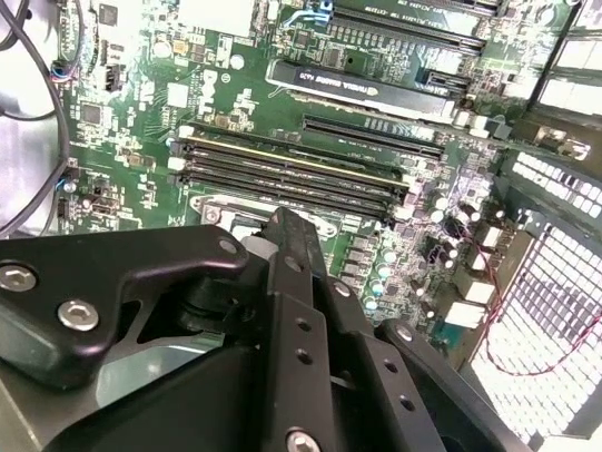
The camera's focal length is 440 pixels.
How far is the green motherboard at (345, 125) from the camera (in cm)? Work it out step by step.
Real size ≈ 26.8 cm
Endpoints: (85, 50), (495, 169)
Size in the image = sqrt((495 - 85)^2 + (169 - 50)^2) = 427 px
Distance = focal length * real size / size in the image = 440 * 26.8 / 427 = 27.6 cm
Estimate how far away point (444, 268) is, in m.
0.319
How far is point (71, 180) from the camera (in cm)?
30.1
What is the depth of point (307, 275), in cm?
12.1
